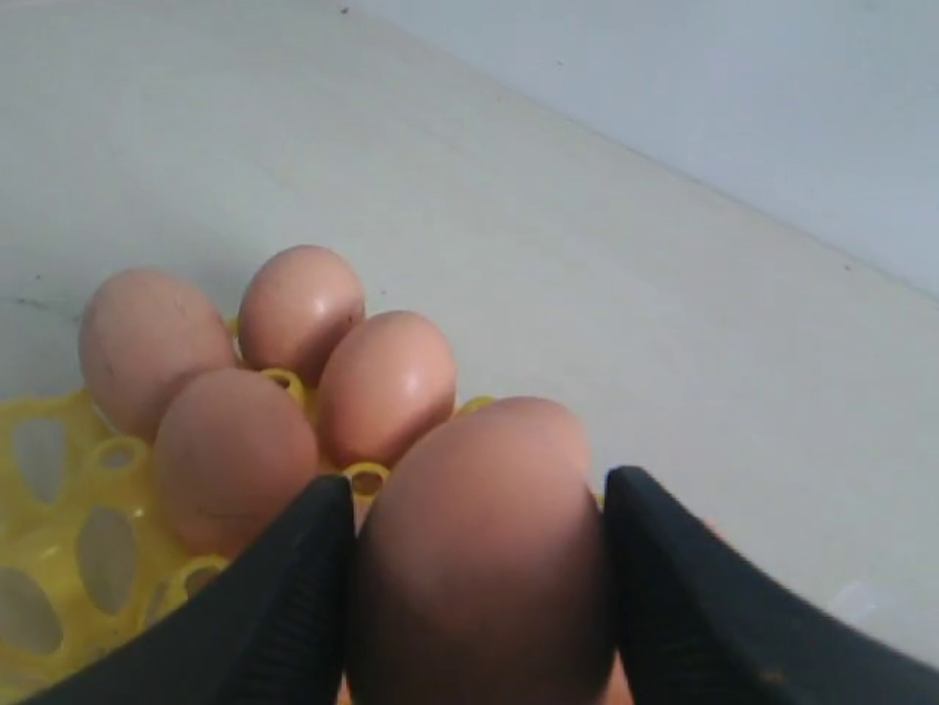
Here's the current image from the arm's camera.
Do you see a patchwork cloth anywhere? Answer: no
